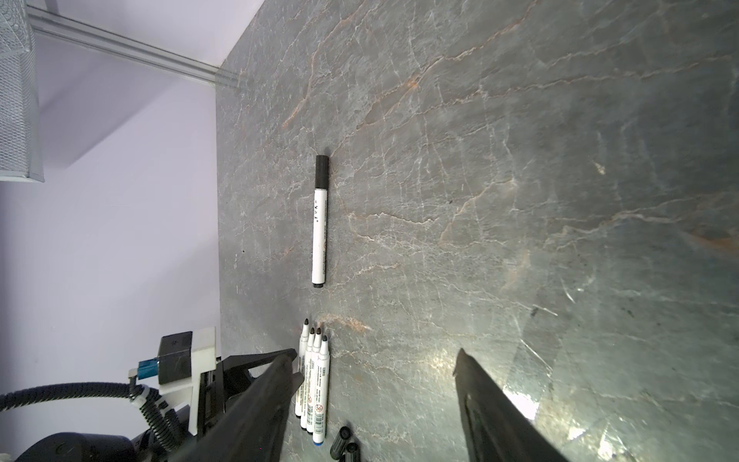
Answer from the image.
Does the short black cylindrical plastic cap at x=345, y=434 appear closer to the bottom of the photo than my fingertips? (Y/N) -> Y
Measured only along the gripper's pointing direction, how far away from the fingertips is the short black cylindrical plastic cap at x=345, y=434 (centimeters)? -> roughly 8.6 centimeters
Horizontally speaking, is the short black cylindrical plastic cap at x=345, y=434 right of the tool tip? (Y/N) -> N
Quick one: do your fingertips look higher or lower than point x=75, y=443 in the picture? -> higher
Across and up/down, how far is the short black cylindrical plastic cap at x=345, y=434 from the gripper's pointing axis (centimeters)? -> 2.8 centimeters to the left and 21.6 centimeters down
